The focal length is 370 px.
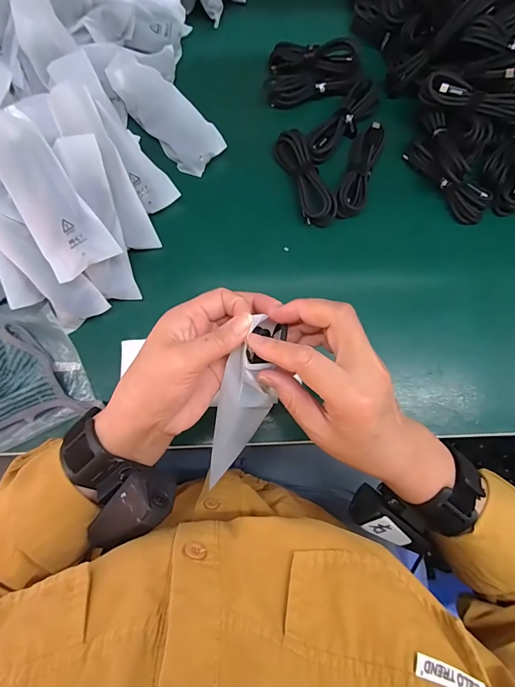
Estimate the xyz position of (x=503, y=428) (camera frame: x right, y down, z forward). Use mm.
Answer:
(243, 84, 368)

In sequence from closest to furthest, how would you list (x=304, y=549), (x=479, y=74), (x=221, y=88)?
(x=304, y=549) < (x=479, y=74) < (x=221, y=88)

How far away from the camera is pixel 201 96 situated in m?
0.440

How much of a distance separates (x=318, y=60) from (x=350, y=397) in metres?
0.392

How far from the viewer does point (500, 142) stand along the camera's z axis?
1.336 ft

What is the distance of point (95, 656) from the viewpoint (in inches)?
6.82

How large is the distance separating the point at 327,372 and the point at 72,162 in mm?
304

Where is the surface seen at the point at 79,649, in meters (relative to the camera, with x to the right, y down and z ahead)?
(-0.085, 0.146, 0.177)

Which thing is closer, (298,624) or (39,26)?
(298,624)

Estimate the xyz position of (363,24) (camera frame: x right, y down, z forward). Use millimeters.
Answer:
(129, -389, 454)

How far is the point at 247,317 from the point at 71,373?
231 millimetres

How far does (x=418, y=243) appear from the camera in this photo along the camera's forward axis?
41.4 centimetres

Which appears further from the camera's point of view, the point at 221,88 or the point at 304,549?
the point at 221,88

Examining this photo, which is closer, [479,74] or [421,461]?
[421,461]

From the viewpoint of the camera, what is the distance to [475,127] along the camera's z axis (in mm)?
375

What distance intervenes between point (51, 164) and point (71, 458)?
263 mm

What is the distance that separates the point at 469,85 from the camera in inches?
14.90

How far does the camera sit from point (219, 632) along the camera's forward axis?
7.10 inches

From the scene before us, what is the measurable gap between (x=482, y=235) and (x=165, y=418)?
0.390 m

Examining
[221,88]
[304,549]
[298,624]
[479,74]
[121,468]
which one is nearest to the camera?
[298,624]

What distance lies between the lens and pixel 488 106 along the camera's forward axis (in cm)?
37.7

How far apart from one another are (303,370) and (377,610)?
0.431 feet

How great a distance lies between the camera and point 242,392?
279 mm
